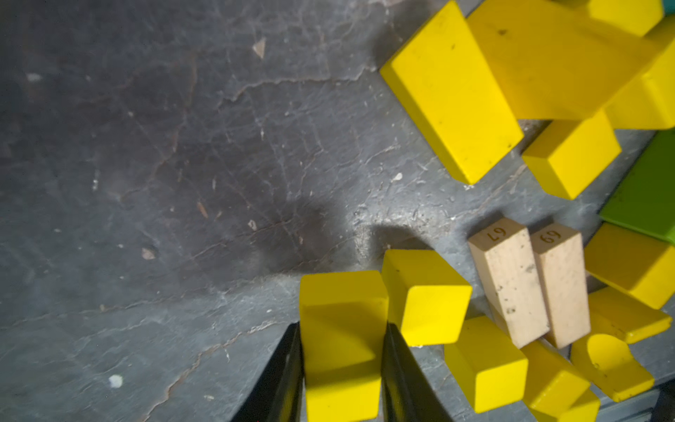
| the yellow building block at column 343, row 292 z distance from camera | 8.2 centimeters |
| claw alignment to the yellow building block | right by 0.1 centimeters; up by 2.6 centimeters |
